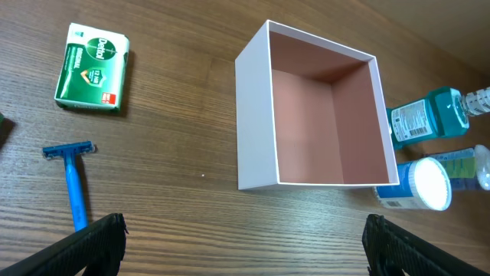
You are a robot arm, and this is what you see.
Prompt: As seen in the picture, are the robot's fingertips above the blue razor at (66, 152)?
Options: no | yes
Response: no

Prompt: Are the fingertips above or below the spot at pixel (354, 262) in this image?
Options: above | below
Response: above

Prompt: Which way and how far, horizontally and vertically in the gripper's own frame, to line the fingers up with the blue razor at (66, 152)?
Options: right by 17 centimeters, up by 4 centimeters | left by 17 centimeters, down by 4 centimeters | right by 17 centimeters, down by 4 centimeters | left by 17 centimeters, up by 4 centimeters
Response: left by 17 centimeters, down by 4 centimeters

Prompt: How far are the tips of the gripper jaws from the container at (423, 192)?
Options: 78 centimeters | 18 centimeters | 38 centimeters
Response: 38 centimeters

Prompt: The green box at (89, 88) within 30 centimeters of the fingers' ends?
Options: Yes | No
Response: Yes

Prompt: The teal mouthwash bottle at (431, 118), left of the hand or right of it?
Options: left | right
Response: right

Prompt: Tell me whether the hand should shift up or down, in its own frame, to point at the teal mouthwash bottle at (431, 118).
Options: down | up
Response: down

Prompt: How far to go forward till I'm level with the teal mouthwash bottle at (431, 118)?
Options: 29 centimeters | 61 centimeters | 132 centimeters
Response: 29 centimeters

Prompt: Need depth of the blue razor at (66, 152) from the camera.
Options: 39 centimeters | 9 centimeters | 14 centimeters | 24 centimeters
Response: 24 centimeters

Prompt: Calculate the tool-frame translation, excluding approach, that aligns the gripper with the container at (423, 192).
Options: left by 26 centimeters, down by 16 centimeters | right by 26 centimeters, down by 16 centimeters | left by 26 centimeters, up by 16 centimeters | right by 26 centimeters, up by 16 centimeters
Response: right by 26 centimeters, down by 16 centimeters

